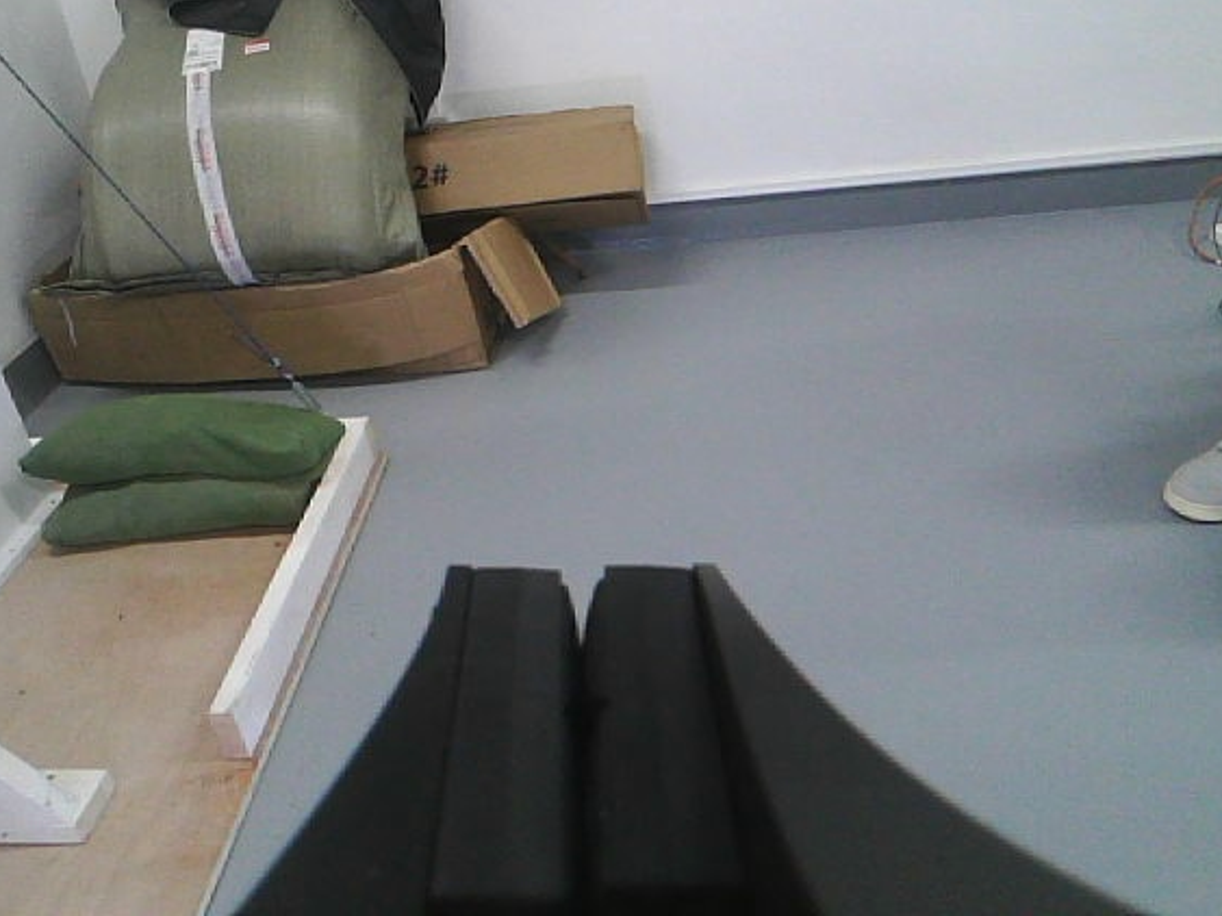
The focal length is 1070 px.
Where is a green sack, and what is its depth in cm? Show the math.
Location: (150, 437)
Opposite edges: (37, 443), (340, 432)
Span in the image = √((340 − 37)² + (443 − 432)²) = 303 px
Physical span ≈ 46.6 cm
Depth = focal length × physical span / span in the image = 1070 × 46.6 / 303 = 164.6 cm
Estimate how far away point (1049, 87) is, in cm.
230.9
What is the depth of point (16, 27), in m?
2.238
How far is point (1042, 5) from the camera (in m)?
2.227
